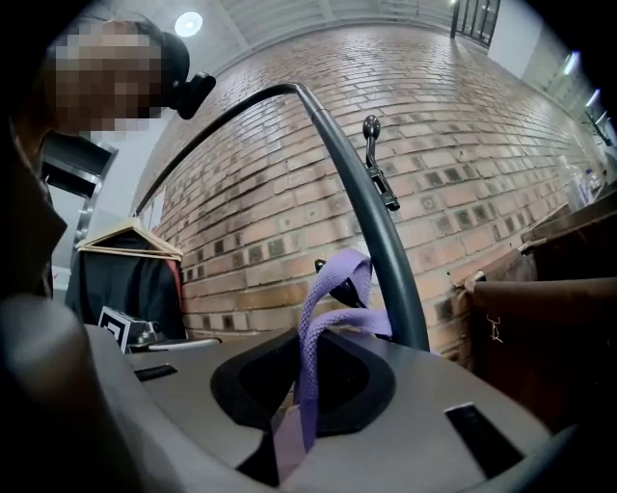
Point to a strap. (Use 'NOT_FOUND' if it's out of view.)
(308, 351)

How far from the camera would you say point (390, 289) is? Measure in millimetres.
around 84 mm

